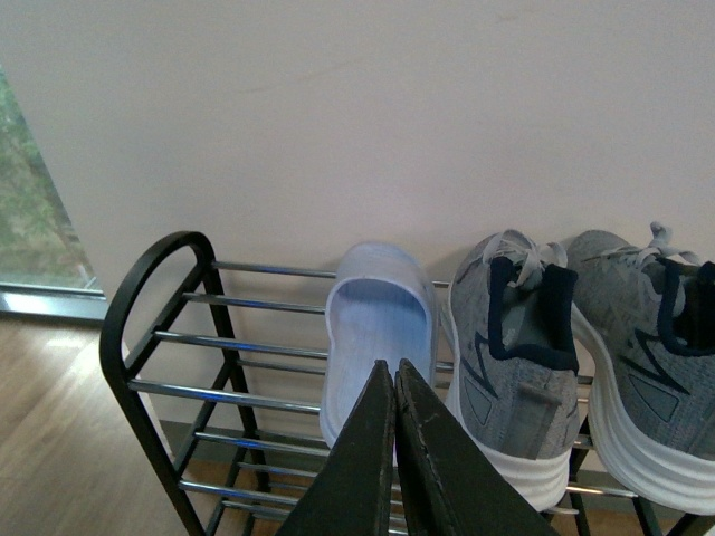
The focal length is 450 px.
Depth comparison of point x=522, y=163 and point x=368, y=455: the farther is point x=522, y=163.
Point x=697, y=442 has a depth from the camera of 24cm.
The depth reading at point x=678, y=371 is 24cm.
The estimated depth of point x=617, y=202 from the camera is 43cm.
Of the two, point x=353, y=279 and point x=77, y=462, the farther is point x=77, y=462.
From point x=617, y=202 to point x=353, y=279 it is 28cm.
